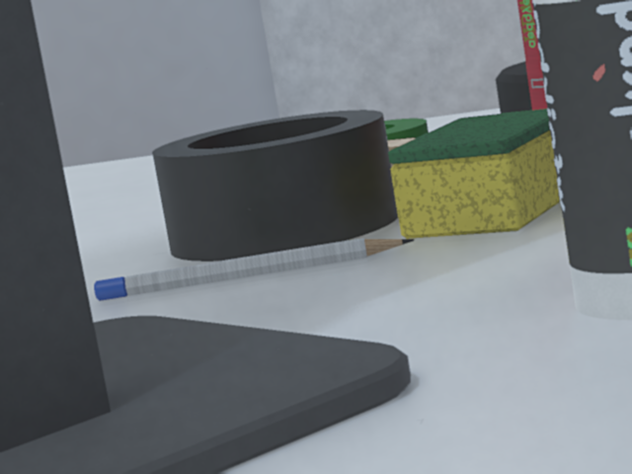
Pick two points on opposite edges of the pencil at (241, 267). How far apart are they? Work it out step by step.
Physical size ≈ 13.4 cm
Edge pixels: (95, 291), (413, 239)
Size in the image = √((413 - 95)² + (291 - 239)²) = 322 px
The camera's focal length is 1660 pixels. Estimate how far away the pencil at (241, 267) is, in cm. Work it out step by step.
Depth = focal length · physical size / size in the image = 1660 · 13.4 / 322 = 69.1 cm
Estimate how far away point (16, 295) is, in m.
0.459
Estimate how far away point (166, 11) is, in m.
4.469
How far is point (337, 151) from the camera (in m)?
0.730
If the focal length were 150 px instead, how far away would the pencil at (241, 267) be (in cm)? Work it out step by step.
Depth = focal length · physical size / size in the image = 150 · 13.4 / 322 = 6.2 cm
